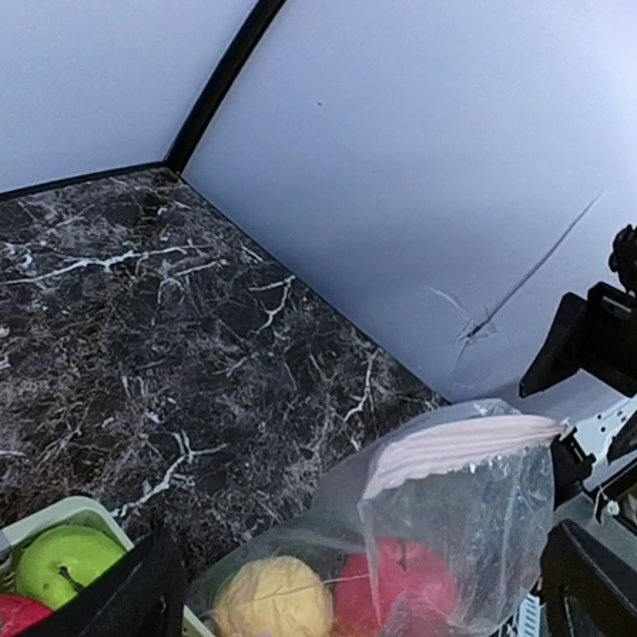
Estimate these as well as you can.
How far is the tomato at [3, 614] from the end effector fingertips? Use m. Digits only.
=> 0.169
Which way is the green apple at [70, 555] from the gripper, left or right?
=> left
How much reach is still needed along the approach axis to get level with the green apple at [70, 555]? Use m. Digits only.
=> 0.065
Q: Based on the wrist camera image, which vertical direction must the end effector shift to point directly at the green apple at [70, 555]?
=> down
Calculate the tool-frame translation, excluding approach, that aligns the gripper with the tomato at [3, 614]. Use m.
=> left 0.145, down 0.086
